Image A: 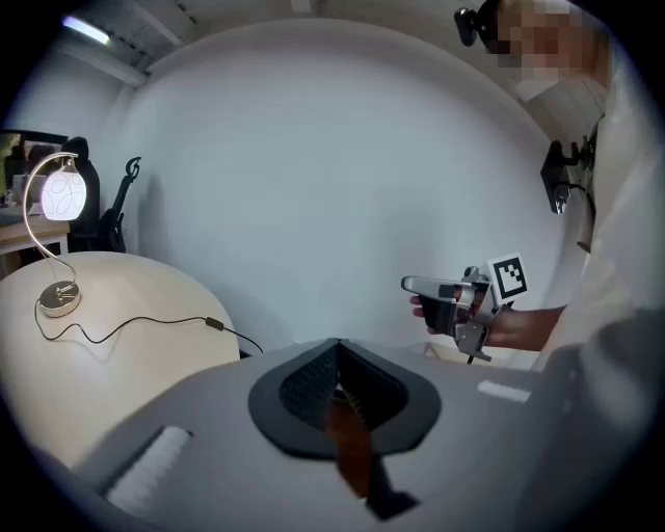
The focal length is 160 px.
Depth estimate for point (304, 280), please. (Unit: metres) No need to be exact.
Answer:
0.83 m.
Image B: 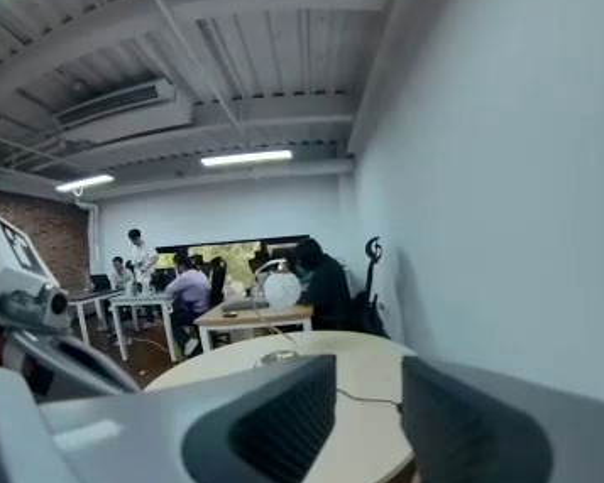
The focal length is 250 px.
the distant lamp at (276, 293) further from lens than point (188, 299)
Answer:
Nope.
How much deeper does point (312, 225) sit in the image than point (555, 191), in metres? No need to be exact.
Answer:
4.13 m.
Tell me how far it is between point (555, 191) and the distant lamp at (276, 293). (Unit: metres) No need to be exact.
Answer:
0.91 m.
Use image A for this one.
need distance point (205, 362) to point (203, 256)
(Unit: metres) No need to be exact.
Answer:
0.83 m.
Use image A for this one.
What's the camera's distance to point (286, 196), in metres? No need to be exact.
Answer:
0.75 m.
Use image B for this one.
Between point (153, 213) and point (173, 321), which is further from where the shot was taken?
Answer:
Point (153, 213).
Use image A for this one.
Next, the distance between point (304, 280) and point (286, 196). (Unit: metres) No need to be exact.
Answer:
0.45 m.
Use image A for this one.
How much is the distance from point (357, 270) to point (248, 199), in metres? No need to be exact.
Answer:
0.71 m.
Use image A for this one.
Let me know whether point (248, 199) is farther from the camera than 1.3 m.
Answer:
Nope.
